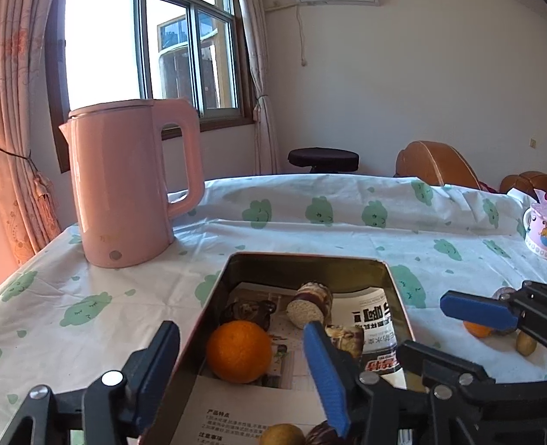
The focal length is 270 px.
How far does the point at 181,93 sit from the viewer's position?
5.072 ft

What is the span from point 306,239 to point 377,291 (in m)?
0.136

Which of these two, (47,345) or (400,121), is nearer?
(47,345)

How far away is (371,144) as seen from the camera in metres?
2.336

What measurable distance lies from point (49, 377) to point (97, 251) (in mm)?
188

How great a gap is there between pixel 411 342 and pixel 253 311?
12.9 cm

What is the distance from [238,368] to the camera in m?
0.148

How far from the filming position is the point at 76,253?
309 millimetres

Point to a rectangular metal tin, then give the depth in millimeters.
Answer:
(307, 260), 242 millimeters

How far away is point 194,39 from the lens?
1475 mm

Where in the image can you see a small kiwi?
(525, 344)

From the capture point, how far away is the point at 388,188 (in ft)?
1.413

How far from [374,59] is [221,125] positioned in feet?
5.179

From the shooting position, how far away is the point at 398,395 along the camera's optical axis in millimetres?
62

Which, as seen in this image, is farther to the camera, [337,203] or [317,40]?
[317,40]

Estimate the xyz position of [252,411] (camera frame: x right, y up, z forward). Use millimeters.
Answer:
(-11, -122, 140)

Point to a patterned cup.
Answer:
[545,237]

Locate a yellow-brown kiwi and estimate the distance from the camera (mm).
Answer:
[281,442], 102 mm

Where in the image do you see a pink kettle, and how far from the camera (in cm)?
[127,188], 28.9 cm

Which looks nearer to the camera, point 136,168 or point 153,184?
point 136,168

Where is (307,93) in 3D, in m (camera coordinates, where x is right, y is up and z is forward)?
(0.349, 1.242, 2.335)

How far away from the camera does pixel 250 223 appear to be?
0.389 m
